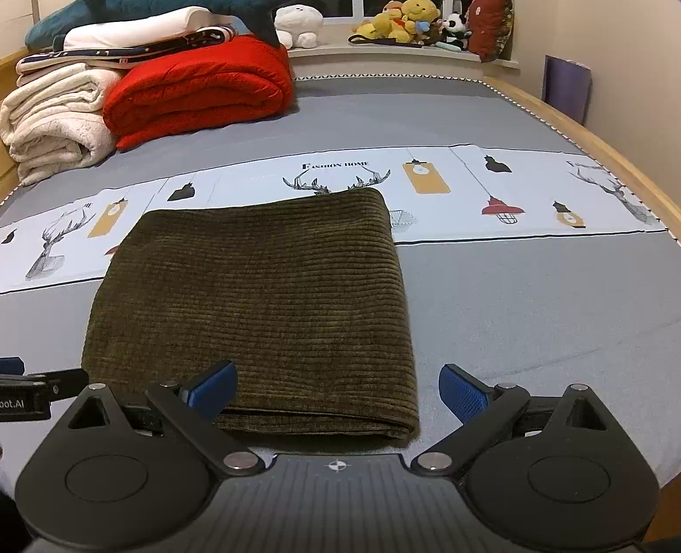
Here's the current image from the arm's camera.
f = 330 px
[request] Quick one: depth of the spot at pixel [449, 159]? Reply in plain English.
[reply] Looks like 0.609 m.
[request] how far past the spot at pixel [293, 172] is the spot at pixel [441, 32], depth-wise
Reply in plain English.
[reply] It's 0.639 m deeper.
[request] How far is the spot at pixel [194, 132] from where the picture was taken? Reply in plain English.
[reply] Estimated at 0.854 m.
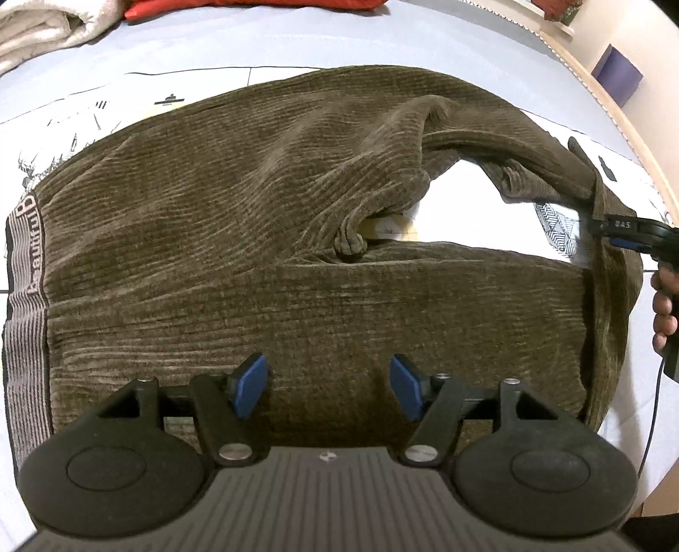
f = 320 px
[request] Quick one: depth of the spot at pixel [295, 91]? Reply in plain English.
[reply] Looks like 0.329 m.
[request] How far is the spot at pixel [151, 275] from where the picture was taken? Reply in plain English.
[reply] Estimated at 0.204 m.
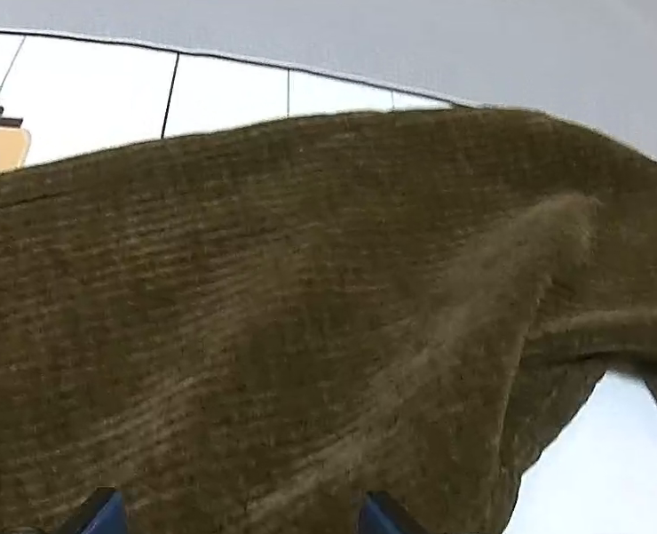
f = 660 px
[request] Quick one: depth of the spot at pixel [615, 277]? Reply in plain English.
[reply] Looks like 0.341 m.
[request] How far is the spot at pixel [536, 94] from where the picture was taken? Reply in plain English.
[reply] Estimated at 0.466 m.
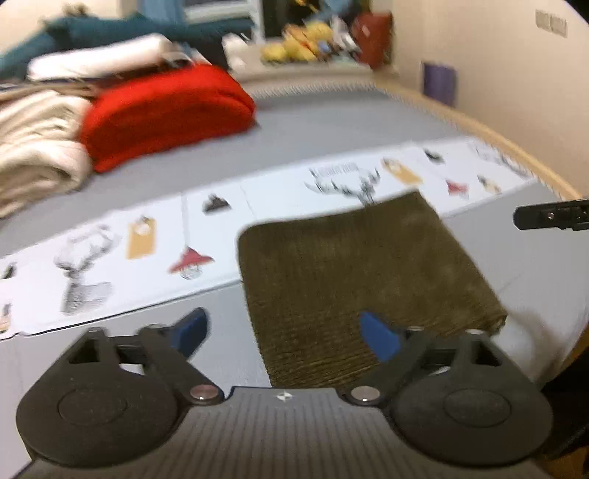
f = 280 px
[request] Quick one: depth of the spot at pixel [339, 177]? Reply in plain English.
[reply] Looks like 0.627 m.
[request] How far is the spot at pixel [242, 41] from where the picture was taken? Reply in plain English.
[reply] Estimated at 1.126 m.
